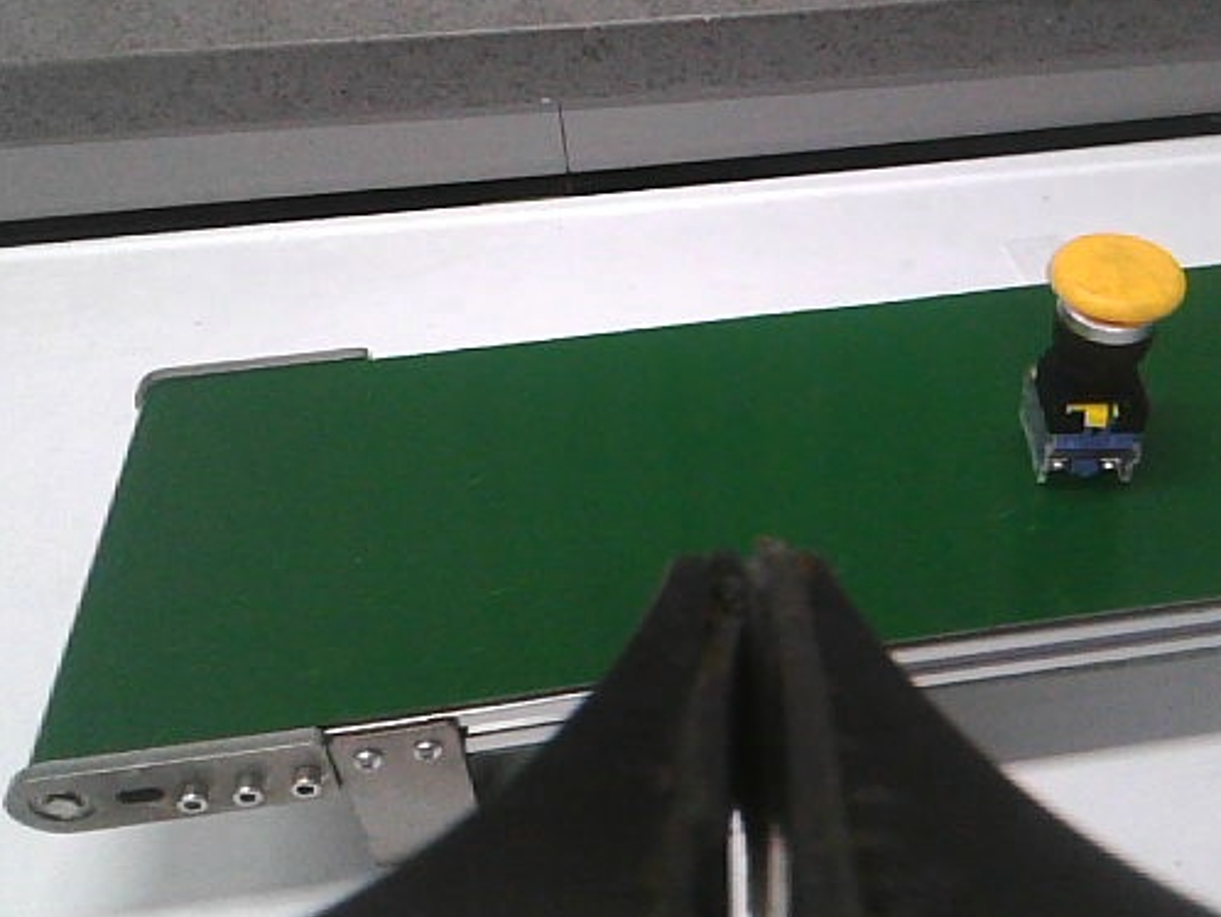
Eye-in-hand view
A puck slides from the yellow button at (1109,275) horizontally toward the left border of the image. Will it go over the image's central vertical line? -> yes
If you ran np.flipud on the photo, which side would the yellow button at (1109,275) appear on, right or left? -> right
